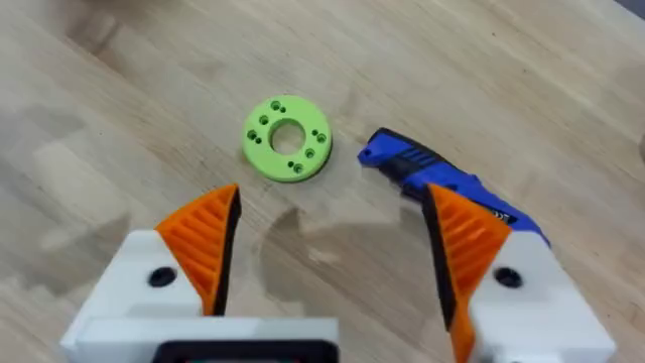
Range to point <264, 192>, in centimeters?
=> 38.3cm
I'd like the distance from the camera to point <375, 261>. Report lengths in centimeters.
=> 37.7cm
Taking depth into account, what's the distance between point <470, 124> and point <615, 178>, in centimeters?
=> 16.7cm
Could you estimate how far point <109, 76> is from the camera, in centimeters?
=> 39.4cm
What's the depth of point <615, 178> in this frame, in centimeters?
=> 39.7cm
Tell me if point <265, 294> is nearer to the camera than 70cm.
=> Yep
